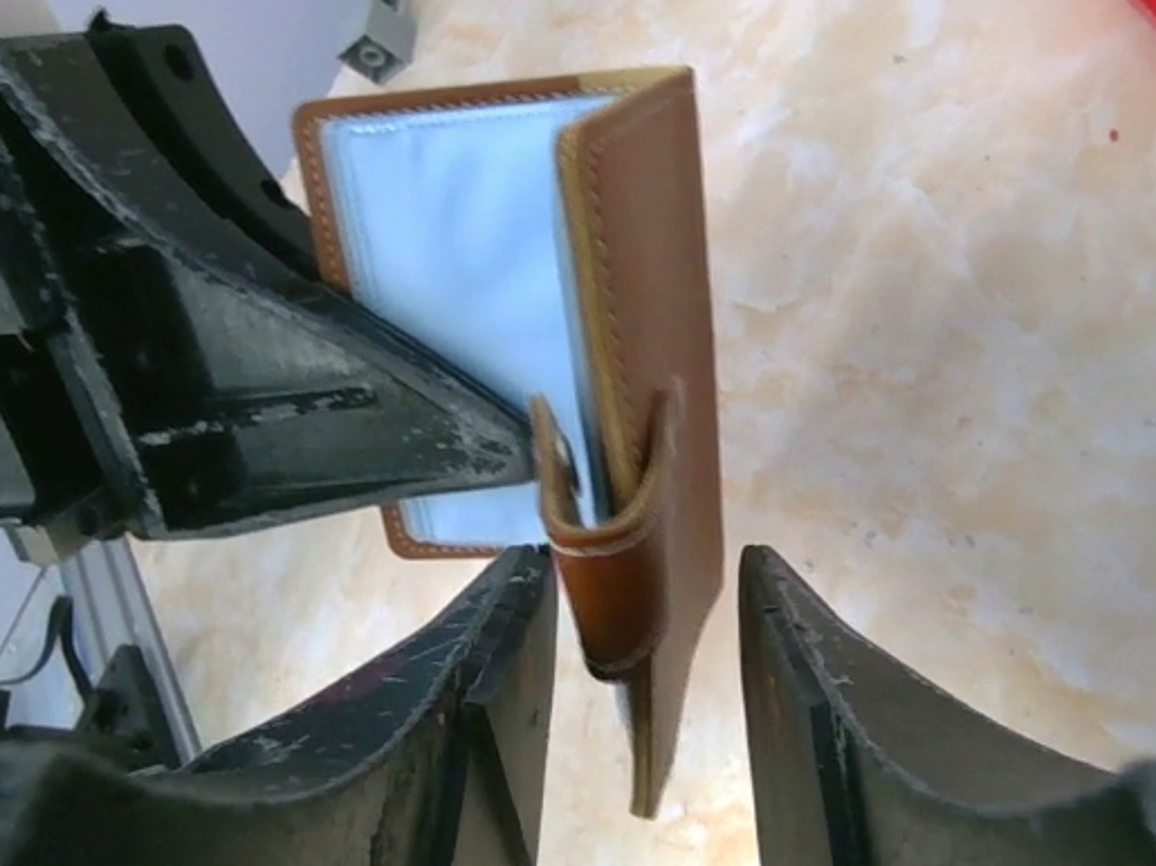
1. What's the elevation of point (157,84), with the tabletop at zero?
17.9cm
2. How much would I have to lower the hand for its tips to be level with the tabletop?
11.6cm
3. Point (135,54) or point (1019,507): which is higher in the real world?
point (135,54)
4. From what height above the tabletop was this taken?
22.1cm
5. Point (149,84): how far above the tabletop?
18.0cm
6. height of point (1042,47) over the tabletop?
0.0cm
